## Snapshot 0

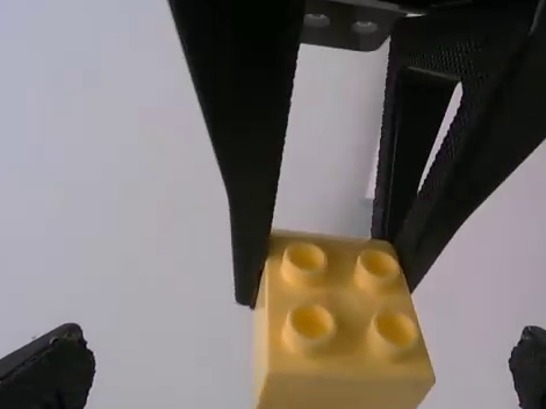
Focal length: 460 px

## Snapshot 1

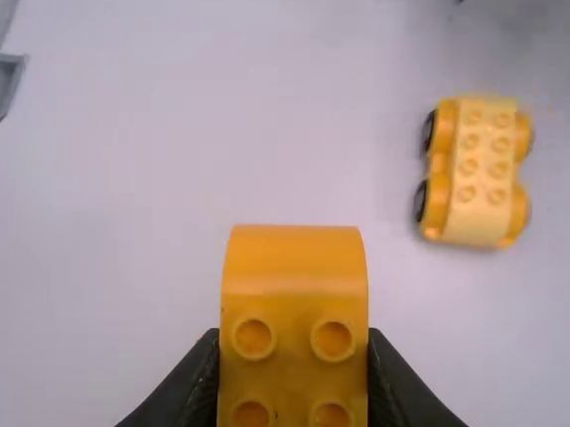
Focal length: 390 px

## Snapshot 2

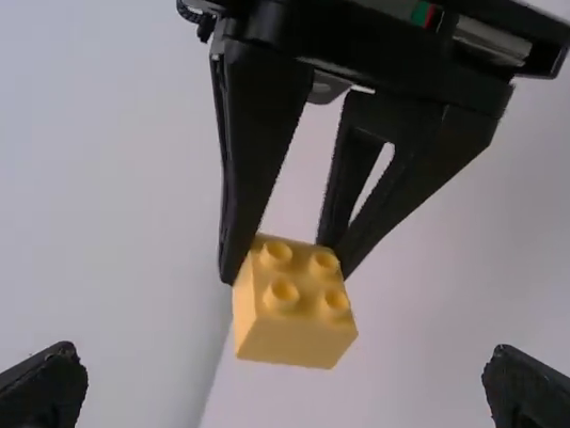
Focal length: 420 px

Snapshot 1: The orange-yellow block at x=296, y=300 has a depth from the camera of 8.3cm.
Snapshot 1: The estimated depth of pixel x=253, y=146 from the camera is 28.4cm.
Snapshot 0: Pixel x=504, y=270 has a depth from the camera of 26.8cm.
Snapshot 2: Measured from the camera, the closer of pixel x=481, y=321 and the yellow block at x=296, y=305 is the yellow block at x=296, y=305.
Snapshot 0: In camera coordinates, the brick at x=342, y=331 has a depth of 8.3cm.
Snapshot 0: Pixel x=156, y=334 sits 43.1cm from the camera.
